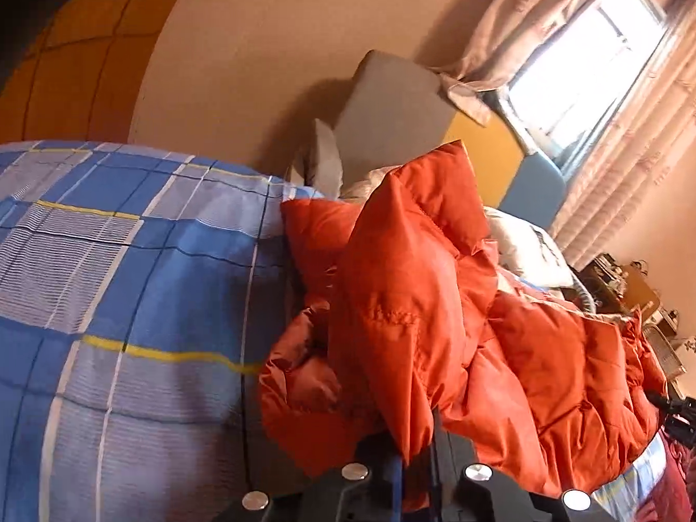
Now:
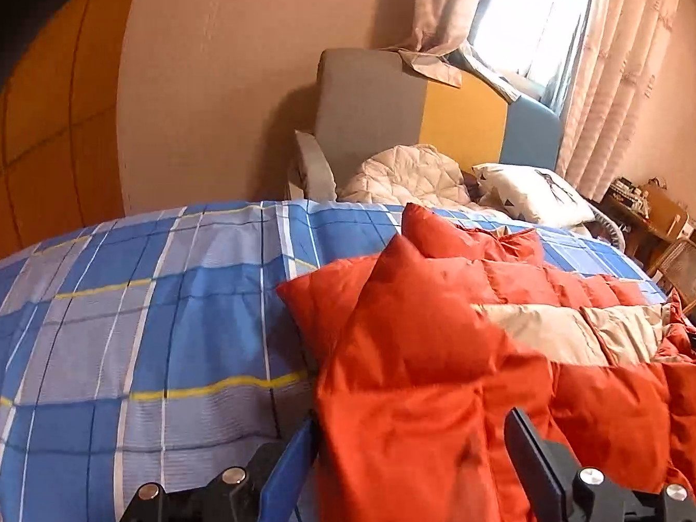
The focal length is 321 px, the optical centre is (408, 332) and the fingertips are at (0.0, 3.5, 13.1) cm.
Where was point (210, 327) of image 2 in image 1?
[189, 288]
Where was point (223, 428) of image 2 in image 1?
[182, 406]
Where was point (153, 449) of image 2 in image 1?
[97, 406]
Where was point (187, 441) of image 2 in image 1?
[138, 409]
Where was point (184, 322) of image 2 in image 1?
[163, 274]
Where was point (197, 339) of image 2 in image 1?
[173, 297]
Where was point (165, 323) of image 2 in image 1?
[142, 268]
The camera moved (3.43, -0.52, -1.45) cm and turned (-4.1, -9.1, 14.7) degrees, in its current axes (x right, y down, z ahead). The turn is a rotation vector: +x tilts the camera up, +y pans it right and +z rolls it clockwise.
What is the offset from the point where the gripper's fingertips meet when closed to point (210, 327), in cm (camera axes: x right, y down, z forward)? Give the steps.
Same point in image 1: (189, 288)
Lens distortion: too large to triangulate
Estimated depth ≈ 25.0 cm
Right of the camera ≈ -17.9 cm
Down from the camera ≈ -0.5 cm
From the fingertips = (right, down, depth) - fingertips = (-17.9, -0.5, 25.0) - (0.0, 3.5, 13.1) = (-17.9, -4.0, 11.9) cm
Would closing now pinch that exact spot? no
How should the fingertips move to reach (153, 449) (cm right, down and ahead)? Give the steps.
Same point in image 1: (97, 406)
Lens distortion: too large to triangulate
Estimated depth ≈ 16.2 cm
Right of the camera ≈ -18.1 cm
Down from the camera ≈ 8.2 cm
From the fingertips = (right, down, depth) - fingertips = (-18.1, 8.2, 16.2) - (0.0, 3.5, 13.1) = (-18.1, 4.7, 3.1) cm
Would closing now pinch that exact spot? no
